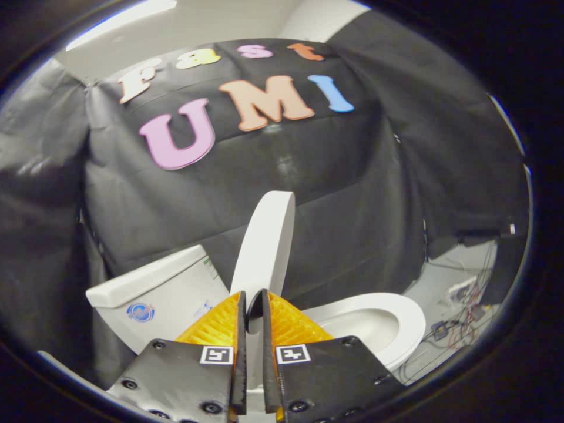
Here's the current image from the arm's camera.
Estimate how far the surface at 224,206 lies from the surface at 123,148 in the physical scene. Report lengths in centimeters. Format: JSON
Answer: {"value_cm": 55.4}
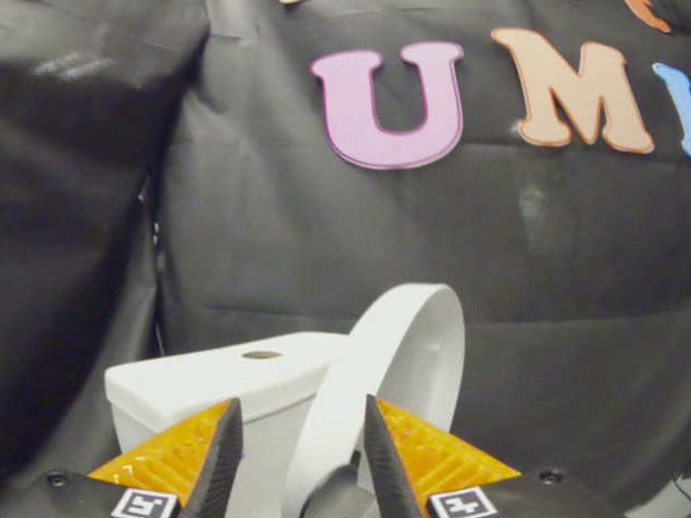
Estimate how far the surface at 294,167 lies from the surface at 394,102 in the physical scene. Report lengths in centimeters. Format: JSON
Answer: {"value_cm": 26.0}
